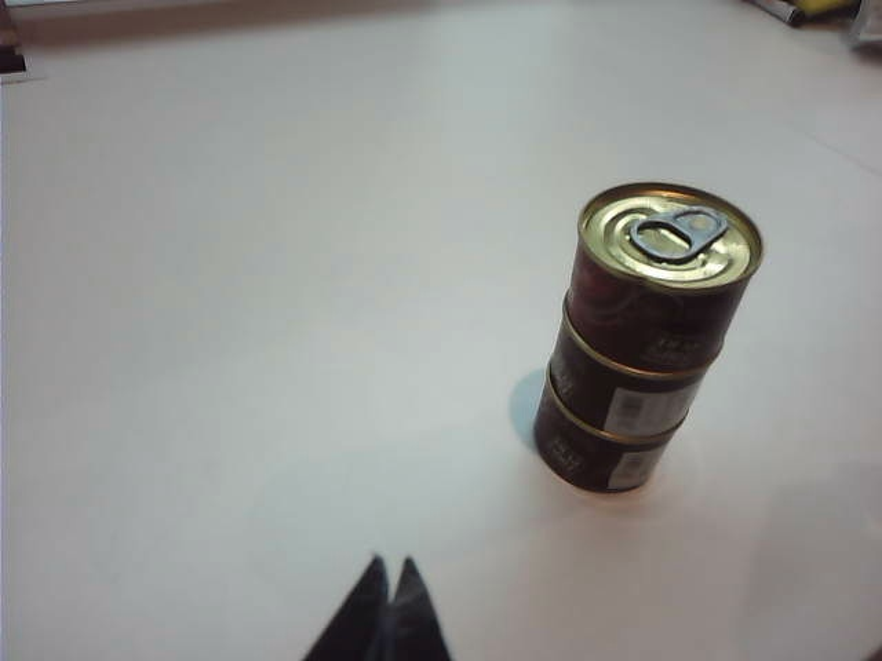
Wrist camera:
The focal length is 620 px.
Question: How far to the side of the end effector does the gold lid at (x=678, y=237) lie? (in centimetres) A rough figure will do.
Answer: 8 centimetres right

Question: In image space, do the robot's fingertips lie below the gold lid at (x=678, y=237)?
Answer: yes

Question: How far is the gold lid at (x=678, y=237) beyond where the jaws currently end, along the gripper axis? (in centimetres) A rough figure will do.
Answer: 12 centimetres

